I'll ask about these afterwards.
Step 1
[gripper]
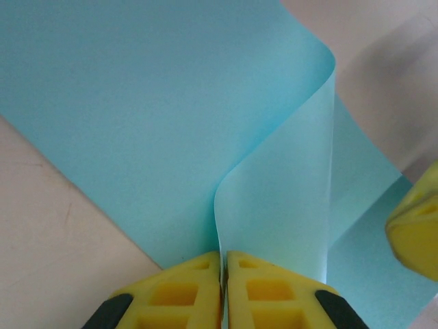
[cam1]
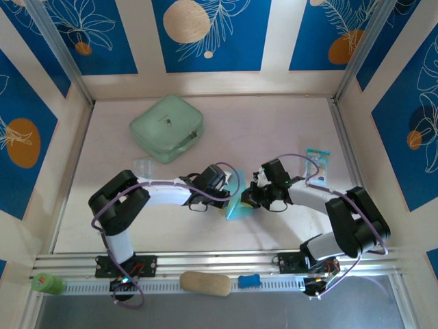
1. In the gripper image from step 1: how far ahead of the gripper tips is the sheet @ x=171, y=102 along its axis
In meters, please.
0.019
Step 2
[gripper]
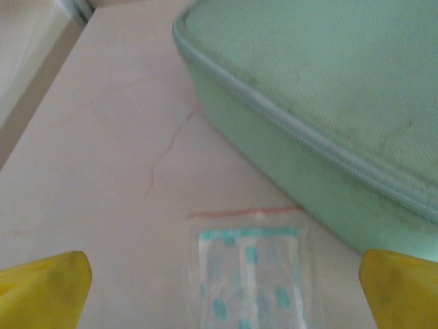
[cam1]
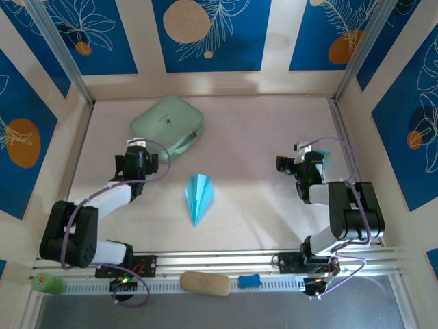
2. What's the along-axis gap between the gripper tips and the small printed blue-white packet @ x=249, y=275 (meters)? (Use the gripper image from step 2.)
0.055
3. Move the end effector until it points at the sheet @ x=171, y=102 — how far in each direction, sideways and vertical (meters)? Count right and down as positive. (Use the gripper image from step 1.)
[-0.018, -0.052]
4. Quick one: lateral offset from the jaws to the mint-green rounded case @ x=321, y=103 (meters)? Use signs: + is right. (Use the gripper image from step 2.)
0.045
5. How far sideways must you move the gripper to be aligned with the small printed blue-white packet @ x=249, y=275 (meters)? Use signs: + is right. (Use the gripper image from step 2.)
0.018
